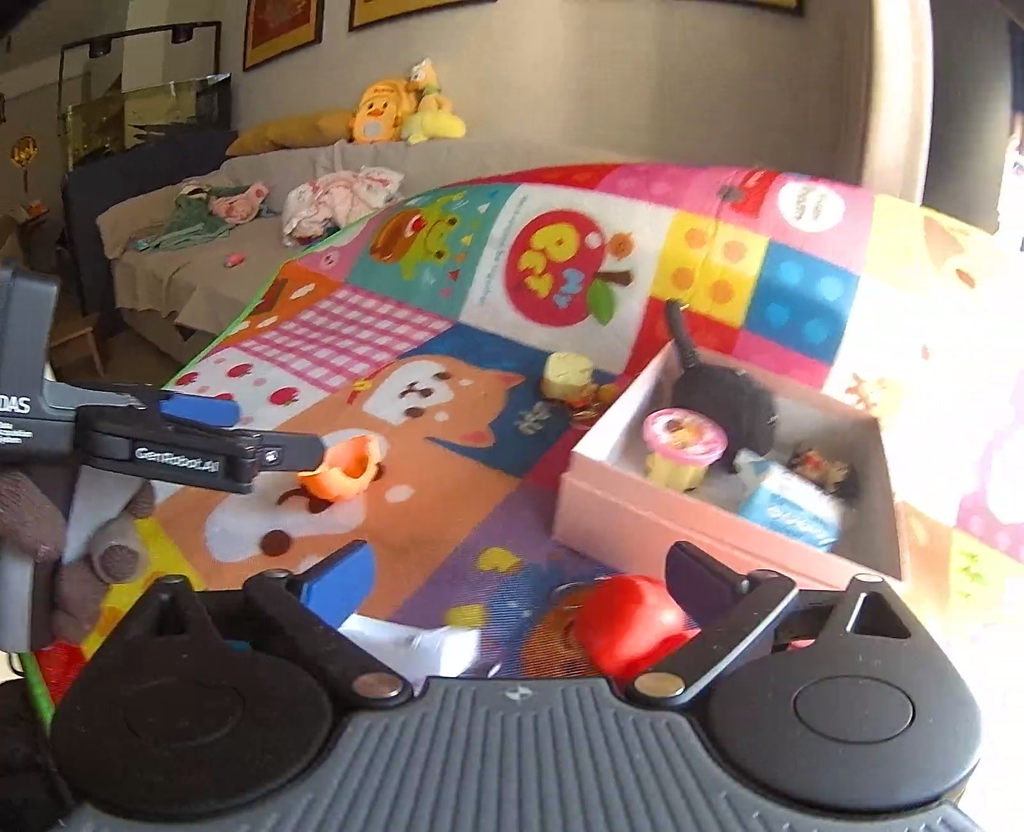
the yellow cheese-shaped keychain depth (from camera) ... 40.9 cm.
distant one of the black plush near <730, 397>, the pink box ... The black plush.
